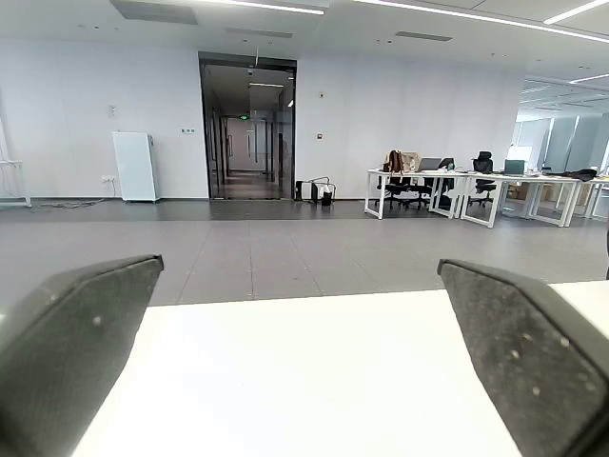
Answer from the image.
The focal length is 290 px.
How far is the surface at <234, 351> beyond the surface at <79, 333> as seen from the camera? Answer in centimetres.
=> About 27.6 centimeters
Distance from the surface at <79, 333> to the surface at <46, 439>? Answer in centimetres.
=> About 1.9 centimeters
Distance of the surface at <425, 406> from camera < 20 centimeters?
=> Nope
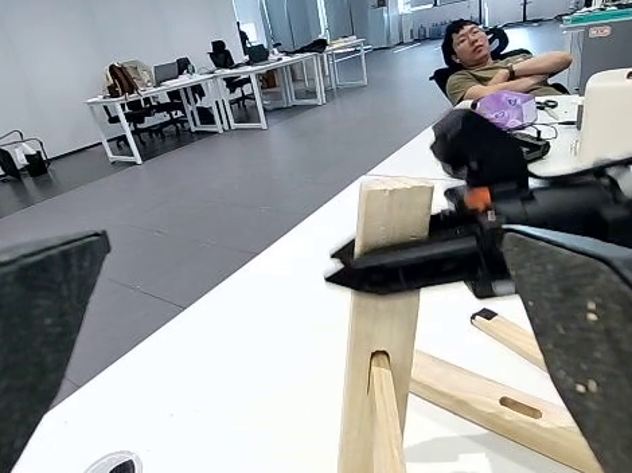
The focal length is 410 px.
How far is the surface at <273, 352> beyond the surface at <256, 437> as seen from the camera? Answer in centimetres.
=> About 8.8 centimeters
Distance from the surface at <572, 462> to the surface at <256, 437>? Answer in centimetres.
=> About 23.0 centimeters
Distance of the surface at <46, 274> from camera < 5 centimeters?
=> Nope
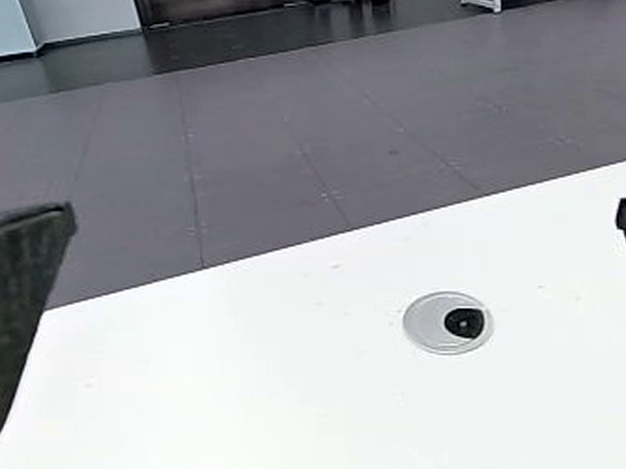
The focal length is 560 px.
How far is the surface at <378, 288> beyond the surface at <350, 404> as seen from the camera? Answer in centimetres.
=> About 9.5 centimeters
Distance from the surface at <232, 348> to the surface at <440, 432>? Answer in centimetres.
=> About 15.9 centimeters
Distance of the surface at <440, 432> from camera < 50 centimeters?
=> Yep
